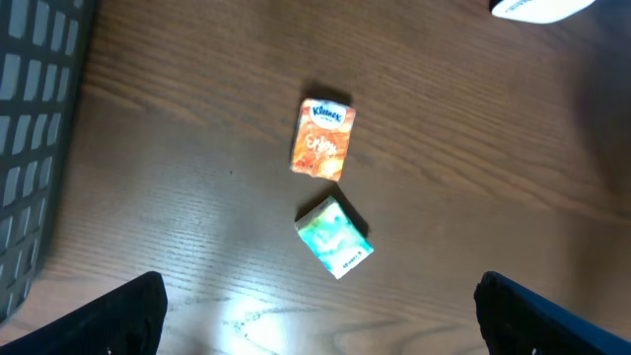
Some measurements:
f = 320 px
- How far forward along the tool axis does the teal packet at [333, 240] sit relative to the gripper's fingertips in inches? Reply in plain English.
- Measured along the approach axis, the fingertips are short of the teal packet at [333, 240] by 7.9 inches.
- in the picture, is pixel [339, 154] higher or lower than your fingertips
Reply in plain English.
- Pixel [339, 154] is higher in the picture.
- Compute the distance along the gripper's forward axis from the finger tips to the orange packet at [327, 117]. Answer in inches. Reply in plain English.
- Along where the gripper points, the separation between its tips and the orange packet at [327, 117] is 9.2 inches.
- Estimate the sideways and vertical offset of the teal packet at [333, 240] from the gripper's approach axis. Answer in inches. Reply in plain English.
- To center the teal packet at [333, 240] on the tool axis, the gripper moves 0.6 inches right and 5.2 inches down.
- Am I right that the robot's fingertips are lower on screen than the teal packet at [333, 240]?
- Yes.
